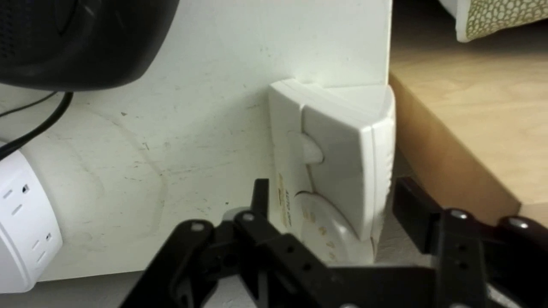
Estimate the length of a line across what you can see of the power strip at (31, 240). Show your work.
Actual size ≈ 8.4 cm
Edges: (31, 167), (31, 288)
Apparent size = 288 − 167 = 121 px
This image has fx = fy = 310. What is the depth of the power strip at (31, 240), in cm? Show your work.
Distance from the camera = focal length × actual size / apparent size = 310 × 8.4 / 121 = 21.5 cm
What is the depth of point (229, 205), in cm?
23.1
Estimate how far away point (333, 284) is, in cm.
7.7
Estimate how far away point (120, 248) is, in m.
0.256
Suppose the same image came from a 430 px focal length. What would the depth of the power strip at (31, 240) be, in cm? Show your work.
Distance from the camera = focal length × actual size / apparent size = 430 × 8.4 / 121 = 29.9 cm
